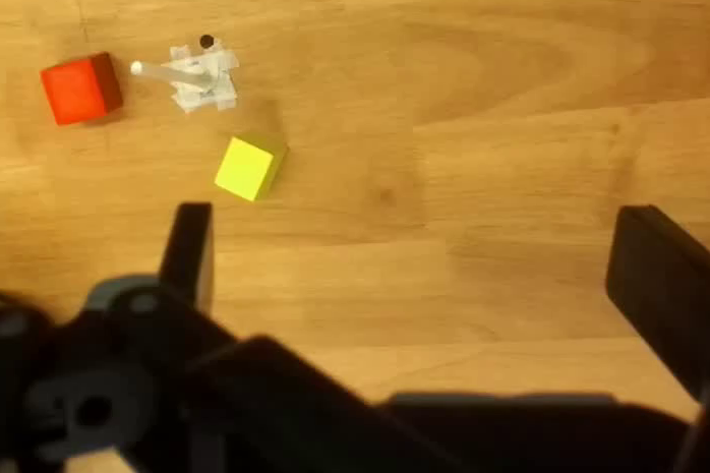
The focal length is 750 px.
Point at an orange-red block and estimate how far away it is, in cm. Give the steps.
Location: (83, 93)
Edge pixels: (47, 99), (116, 80)
Apparent span = √((116 − 47)² + (99 − 80)²) = 72 px
Physical span ≈ 4.5 cm
Distance from the camera = focal length × physical span / apparent span = 750 × 4.5 / 72 = 46.9 cm
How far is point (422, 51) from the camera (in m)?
0.453
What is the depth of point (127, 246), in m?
0.527
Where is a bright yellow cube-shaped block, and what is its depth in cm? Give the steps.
Location: (250, 164)
Edge pixels: (237, 194), (261, 139)
Apparent span = √((261 − 237)² + (194 − 139)²) = 60 px
Physical span ≈ 3.8 cm
Distance from the camera = focal length × physical span / apparent span = 750 × 3.8 / 60 = 47.5 cm
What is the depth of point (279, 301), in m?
0.517
